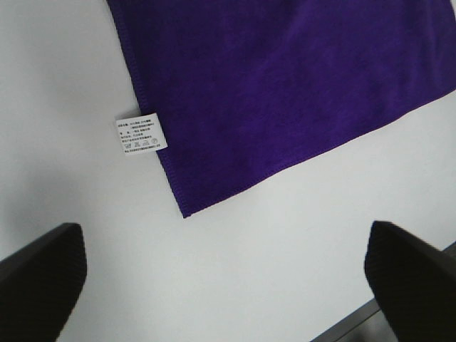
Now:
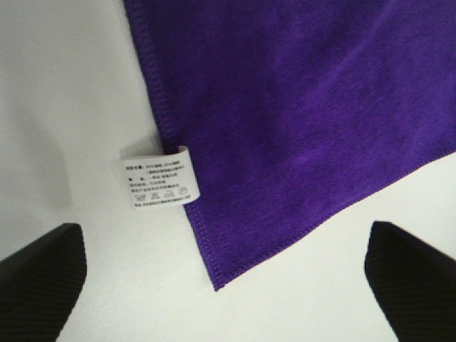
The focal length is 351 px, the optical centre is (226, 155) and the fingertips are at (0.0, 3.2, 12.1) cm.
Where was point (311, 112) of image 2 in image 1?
[246, 96]
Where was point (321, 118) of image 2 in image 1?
[255, 100]
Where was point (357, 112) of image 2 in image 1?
[283, 97]
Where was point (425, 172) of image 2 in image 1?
[355, 145]
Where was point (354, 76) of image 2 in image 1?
[277, 72]
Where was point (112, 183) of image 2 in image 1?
[111, 137]
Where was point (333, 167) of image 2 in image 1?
[268, 135]
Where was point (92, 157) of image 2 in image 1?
[98, 119]
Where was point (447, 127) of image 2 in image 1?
[368, 111]
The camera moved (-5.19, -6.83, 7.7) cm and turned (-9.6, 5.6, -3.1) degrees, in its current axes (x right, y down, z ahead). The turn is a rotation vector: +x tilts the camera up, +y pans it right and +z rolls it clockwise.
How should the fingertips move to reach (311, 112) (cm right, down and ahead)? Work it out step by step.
Same point in image 1: (246, 96)
Lens distortion: small
Corrected for the turn = (246, 96) rotated by (9.6, -5.6, 3.1) degrees = (217, 34)
Shift in x = 217 - 311 = -94 px
Pixels from centre = 217 - 226 = -9 px
Depth = (focal length · move right - pixels from centre · move ahead) / shift = (351 · (-5.19) - (-9) · 7.7) / (-94) = (-1821.69 - (-69.3)) / (-94) = -1752.39 / (-94) = 18.6 cm
Right of the camera = (x - centre x) · depth / focal length = (311 - 226) · 18.6 / 351 = 4.5 cm
Down from the camera = (y - centre y) · depth / focal length = (112 - 155) · 18.6 / 351 = -2.3 cm
From the fingertips = (right, down, depth) - fingertips = (4.5, -2.3, 18.6) - (0.0, 3.2, 12.1) = (4.5, -5.5, 6.5) cm
Would closing now pinch that exact spot? no
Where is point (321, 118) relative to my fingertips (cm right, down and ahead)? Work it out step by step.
Same point in image 1: (255, 100)
Lens distortion: small
Corrected for the turn = (255, 100) rotated by (9.6, -5.6, 3.1) degrees = (226, 39)
Shift in x = 226 - 321 = -95 px
Pixels from centre = 226 - 226 = 0 px
Depth = (focal length · move right - pixels from centre · move ahead) / shift = (351 · (-5.19) - 0 · 7.7) / (-95) = (-1821.69 - 0) / (-95) = -1821.69 / (-95) = 19.2 cm
Right of the camera = (x - centre x) · depth / focal length = (321 - 226) · 19.2 / 351 = 5.2 cm
Down from the camera = (y - centre y) · depth / focal length = (118 - 155) · 19.2 / 351 = -2.0 cm
From the fingertips = (right, down, depth) - fingertips = (5.2, -2.0, 19.2) - (0.0, 3.2, 12.1) = (5.2, -5.2, 7.1) cm
Would closing now pinch that exact spot? no
